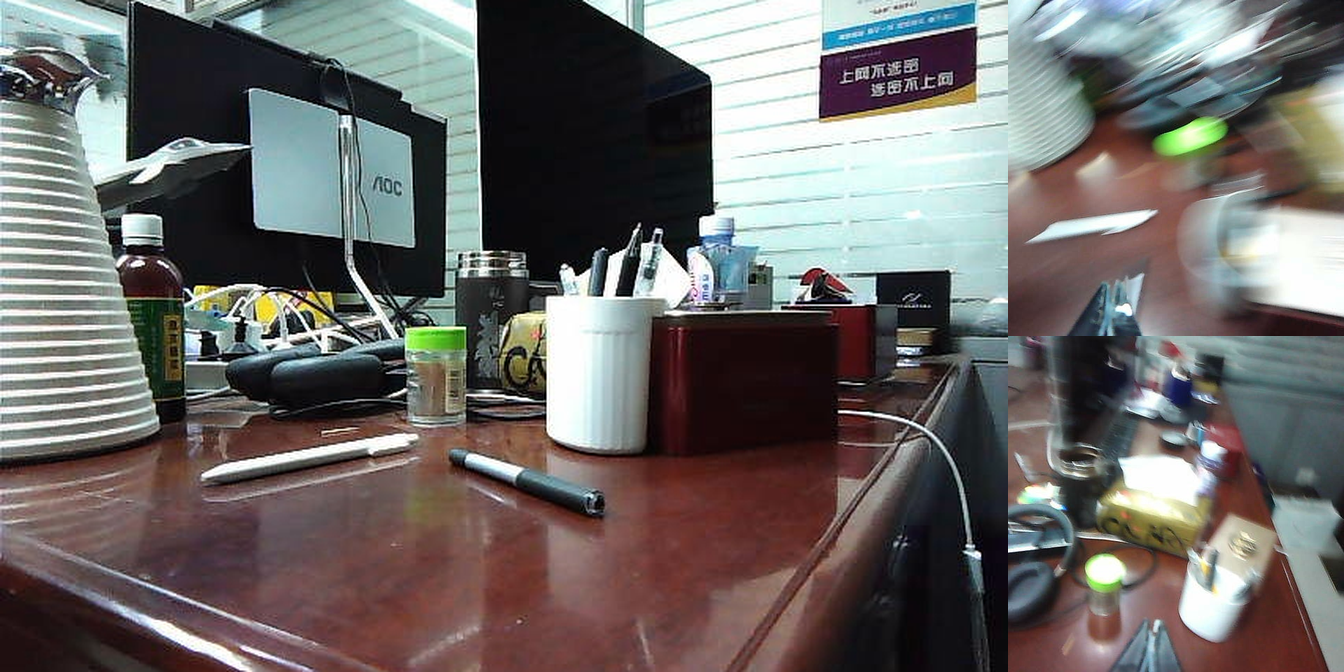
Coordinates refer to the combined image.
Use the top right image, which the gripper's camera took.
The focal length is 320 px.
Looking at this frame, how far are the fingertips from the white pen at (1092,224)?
Distance from the fingertips to the white pen at (1092,224): 34.7 centimeters.
